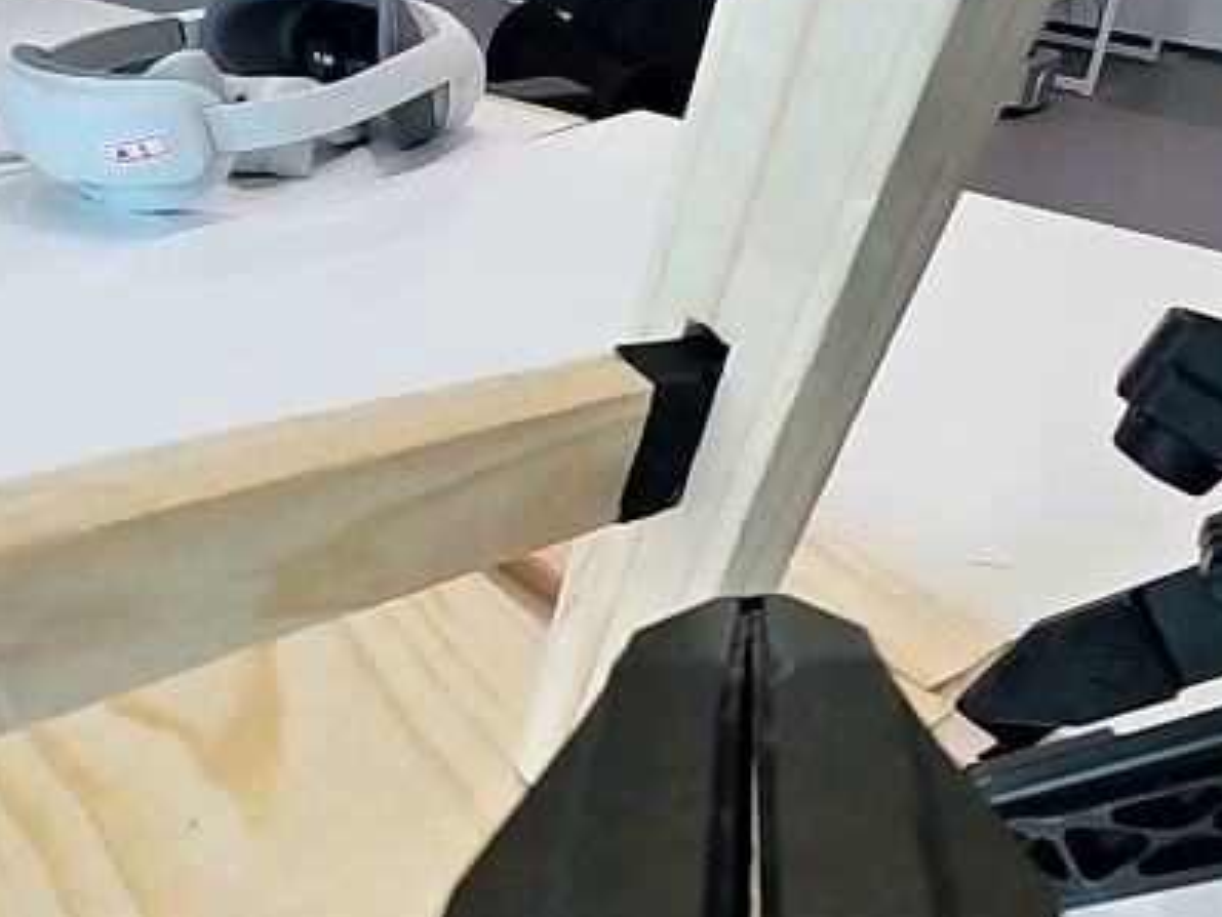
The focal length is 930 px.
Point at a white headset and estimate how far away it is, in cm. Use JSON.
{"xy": [136, 112], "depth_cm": 48.9}
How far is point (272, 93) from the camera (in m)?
0.583
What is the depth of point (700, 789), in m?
0.070
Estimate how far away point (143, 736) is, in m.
0.215
